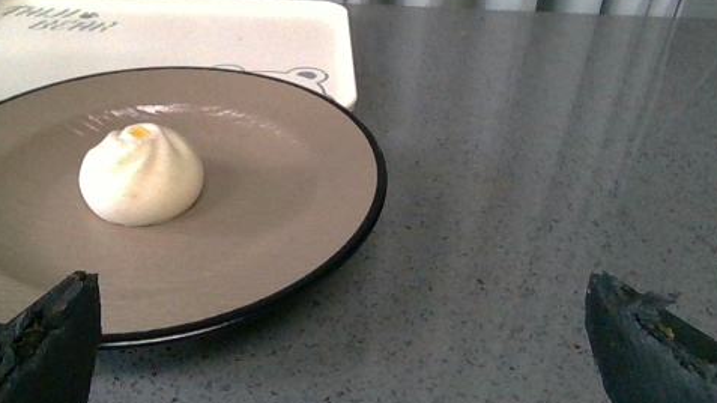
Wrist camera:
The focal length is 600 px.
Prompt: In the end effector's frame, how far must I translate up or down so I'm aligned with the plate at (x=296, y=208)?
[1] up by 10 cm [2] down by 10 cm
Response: [2]

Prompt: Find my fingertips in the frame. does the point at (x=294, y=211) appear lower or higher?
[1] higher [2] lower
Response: [1]

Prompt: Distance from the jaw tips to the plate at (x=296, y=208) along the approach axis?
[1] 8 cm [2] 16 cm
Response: [2]

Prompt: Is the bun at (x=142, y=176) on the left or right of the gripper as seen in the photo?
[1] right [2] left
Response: [2]

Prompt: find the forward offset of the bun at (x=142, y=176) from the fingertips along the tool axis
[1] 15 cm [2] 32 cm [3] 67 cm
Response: [1]

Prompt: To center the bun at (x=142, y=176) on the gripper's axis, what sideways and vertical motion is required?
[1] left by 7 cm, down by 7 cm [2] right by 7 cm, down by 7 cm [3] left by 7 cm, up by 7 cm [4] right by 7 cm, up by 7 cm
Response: [1]

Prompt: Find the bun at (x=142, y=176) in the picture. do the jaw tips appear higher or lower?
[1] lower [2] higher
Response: [1]

